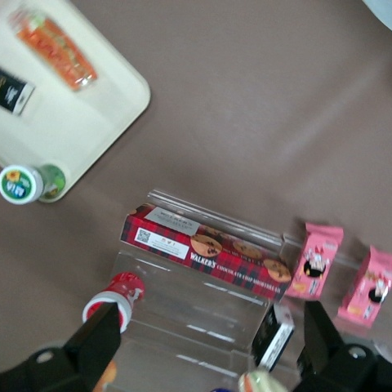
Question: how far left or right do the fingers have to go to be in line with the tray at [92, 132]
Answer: 22.3 centimetres to the left.

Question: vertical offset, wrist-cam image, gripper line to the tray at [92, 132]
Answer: 11.2 centimetres up.

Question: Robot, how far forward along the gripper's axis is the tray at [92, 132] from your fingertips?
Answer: ~37.1 centimetres.

